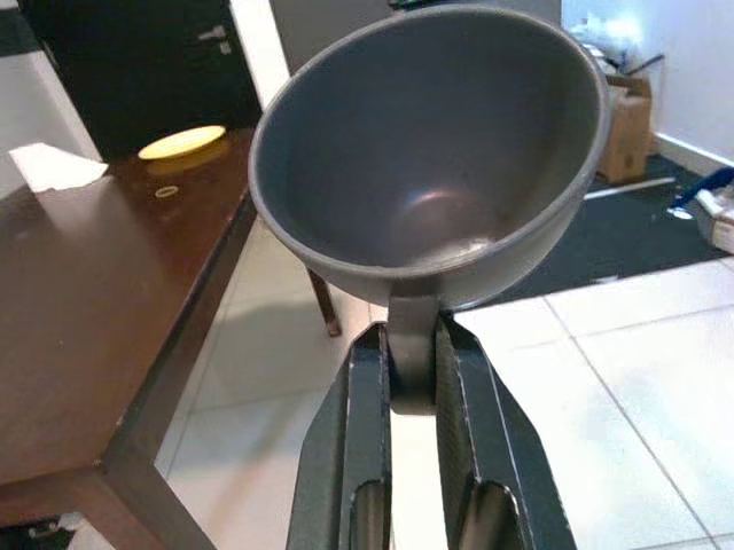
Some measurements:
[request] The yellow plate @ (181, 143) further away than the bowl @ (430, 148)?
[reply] Yes
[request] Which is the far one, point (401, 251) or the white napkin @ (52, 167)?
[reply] white napkin @ (52, 167)
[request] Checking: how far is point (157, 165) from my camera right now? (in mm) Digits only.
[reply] 1023
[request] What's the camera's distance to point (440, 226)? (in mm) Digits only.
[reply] 171
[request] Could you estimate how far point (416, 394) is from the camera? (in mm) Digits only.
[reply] 96
